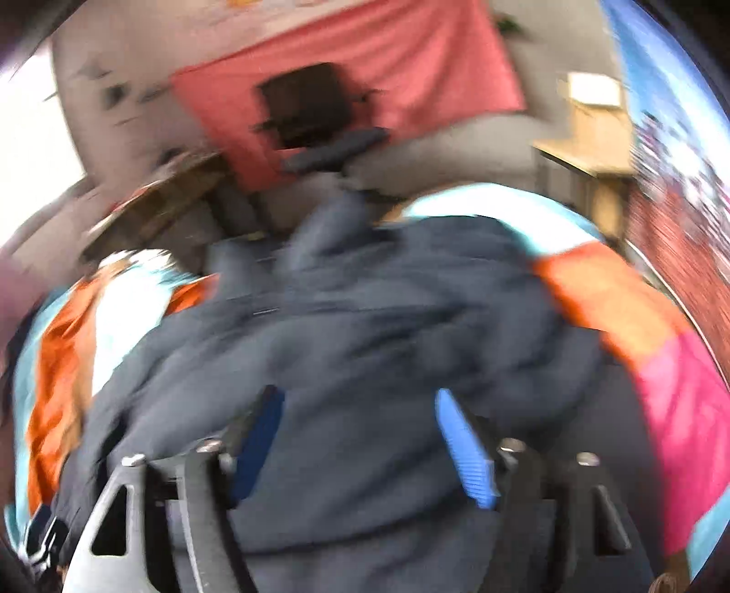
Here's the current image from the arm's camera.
What margin of depth does point (192, 125) have over point (159, 271)? A rough figure will do. Say it as you would aloud.
six hundred seventy-three millimetres

Camera-to-point (399, 335) range? A rough figure will do. Say it as you would aloud.
one hundred seventy-one millimetres

Which of point (153, 278) and point (389, 86) is at the front, depth-wise?
point (153, 278)

Where along the depth axis is point (214, 125), counting from the camera? A rough figure will do. Say it as you would aloud.
one thousand one hundred eighty-three millimetres

How far does point (210, 185) lie from the point of view of this shot? A rough figure will do. Say it as you would aloud.
one thousand seventy-six millimetres

Point (192, 125) from point (159, 271), distance? A rough figure will do. Say it as you would aloud.
one thousand three hundred eighty millimetres

